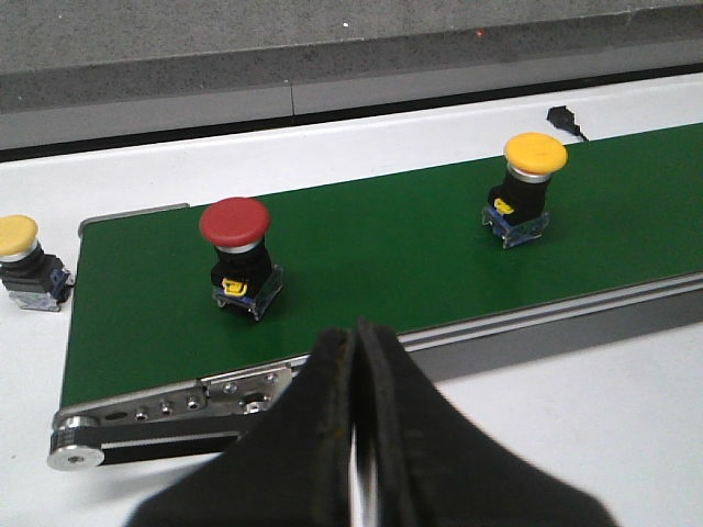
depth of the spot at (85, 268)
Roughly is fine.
0.37 m

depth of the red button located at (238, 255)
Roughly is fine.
0.30 m

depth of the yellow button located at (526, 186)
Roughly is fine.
0.34 m

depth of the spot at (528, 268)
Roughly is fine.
0.37 m

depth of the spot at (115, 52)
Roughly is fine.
0.52 m

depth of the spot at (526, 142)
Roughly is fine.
0.34 m

